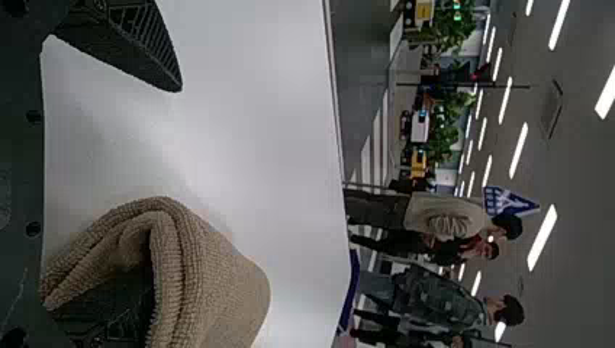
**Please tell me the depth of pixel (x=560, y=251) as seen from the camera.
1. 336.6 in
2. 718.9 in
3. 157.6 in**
3. 157.6 in

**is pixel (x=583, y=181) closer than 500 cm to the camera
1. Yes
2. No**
1. Yes

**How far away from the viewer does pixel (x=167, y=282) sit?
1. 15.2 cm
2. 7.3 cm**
1. 15.2 cm

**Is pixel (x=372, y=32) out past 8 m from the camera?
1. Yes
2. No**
2. No

